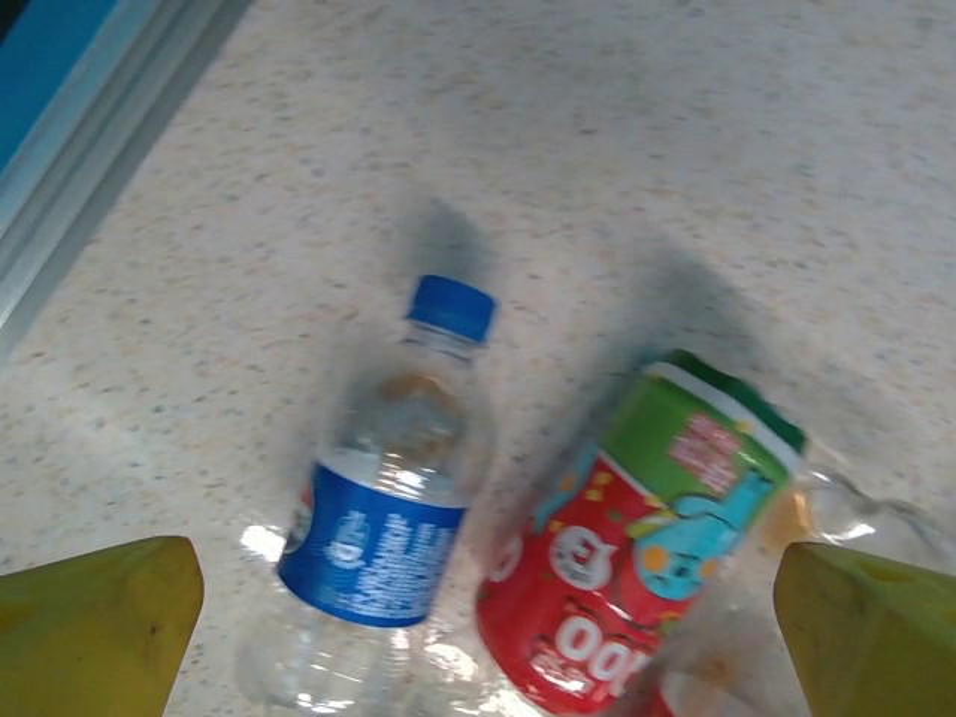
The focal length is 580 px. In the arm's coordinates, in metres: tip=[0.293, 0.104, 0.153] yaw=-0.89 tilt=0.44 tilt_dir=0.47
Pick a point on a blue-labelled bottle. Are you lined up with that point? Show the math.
Blue-labelled bottle: at (392, 508)
Going straight down, the gripper lands at: (458, 451)
Offset right in the picture: about -0.021 m
Offset up in the picture: about -0.016 m
Picture right, in the arm's axes = (cos(yaw), sin(yaw)) = (cos(-0.89), sin(-0.89)) = (0.629, -0.777)
Picture up, in the arm's axes = (-sin(yaw), cos(yaw)) = (0.777, 0.629)
Move = offset right * picture right + offset up * picture up = -0.021 * (0.629, -0.777) + (-0.016) * (0.777, 0.629) = (-0.026, 0.006) m
Goal = tip + move = (0.293, 0.104) + (-0.026, 0.006) = (0.267, 0.110) m
Length of the move = sqrt((-0.026)^2 + 0.006^2) = 0.027 m
Lined up (within 0.02 m)? 0.027 >= 0.02, so no
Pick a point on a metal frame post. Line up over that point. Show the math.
Metal frame post: at (90, 165)
Going straight down, the gripper lands at: (458, 451)
Offset right in the picture: about -0.139 m
Offset up in the picture: about 0.103 m
Picture right, in the arm's axes = (cos(yaw), sin(yaw)) = (cos(-0.89), sin(-0.89)) = (0.629, -0.777)
Picture up, in the arm's axes = (-sin(yaw), cos(yaw)) = (0.777, 0.629)
Move = offset right * picture right + offset up * picture up = -0.139 * (0.629, -0.777) + 0.103 * (0.777, 0.629) = (-0.007, 0.173) m
Goal = tip + move = (0.293, 0.104) + (-0.007, 0.173) = (0.286, 0.277) m
Length of the move = sqrt((-0.007)^2 + 0.173^2) = 0.173 m
Lined up to begin with (within 0.02 m)? 0.173 >= 0.02, so no
